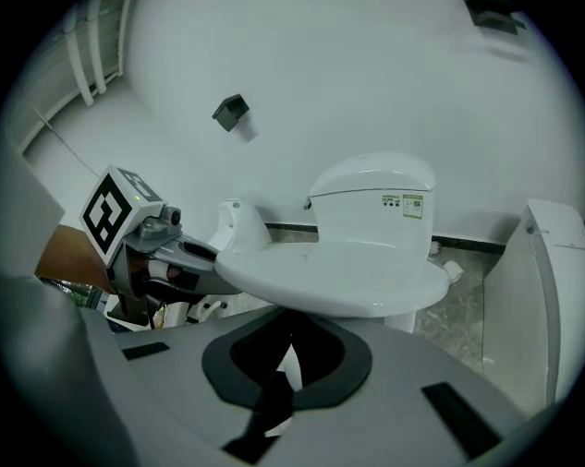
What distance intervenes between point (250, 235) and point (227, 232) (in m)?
0.18

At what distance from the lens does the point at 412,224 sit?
1.031ft

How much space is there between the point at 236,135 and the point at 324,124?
575 mm

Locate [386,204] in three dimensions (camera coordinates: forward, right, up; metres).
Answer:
(0.336, 0.256, 0.080)

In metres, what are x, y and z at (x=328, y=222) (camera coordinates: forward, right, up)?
(0.488, 0.128, 0.038)

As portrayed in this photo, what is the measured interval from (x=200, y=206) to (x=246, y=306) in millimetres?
1164

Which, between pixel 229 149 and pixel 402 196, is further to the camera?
pixel 229 149

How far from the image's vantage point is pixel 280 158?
759 millimetres

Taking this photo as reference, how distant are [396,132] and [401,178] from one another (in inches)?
11.74

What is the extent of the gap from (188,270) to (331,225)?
45.2 centimetres

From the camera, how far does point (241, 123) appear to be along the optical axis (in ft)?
2.16

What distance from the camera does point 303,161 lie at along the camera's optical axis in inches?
27.79

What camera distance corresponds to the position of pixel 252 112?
57.7 centimetres

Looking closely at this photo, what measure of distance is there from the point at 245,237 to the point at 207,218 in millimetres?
809

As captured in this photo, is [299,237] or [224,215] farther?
[299,237]

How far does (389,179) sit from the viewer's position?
0.29m

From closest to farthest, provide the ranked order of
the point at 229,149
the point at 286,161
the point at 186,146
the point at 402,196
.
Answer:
the point at 402,196 < the point at 286,161 < the point at 229,149 < the point at 186,146

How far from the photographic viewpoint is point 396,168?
0.27 meters

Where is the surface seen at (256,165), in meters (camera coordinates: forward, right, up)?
(0.899, -0.248, 0.471)

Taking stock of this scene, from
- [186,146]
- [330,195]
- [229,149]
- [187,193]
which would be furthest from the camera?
[187,193]

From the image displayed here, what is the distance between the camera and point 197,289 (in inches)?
4.43

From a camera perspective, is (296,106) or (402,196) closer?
(402,196)

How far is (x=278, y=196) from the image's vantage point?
41.61 inches
